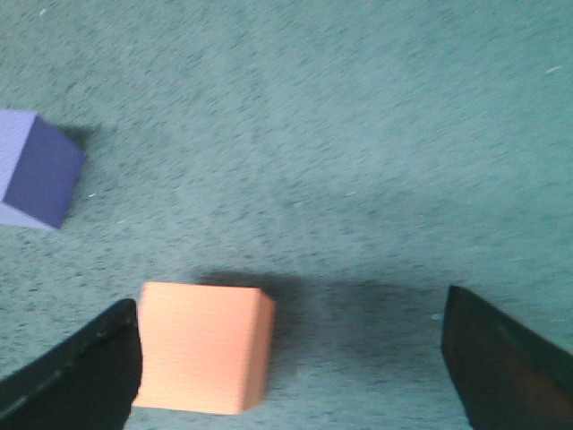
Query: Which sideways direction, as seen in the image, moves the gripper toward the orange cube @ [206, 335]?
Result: left
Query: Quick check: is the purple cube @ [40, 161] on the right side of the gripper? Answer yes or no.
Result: no
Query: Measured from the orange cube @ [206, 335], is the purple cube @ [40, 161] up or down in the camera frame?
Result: up
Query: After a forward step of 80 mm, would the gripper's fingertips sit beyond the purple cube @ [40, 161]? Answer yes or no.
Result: no
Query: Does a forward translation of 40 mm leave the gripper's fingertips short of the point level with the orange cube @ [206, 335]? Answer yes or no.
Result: yes
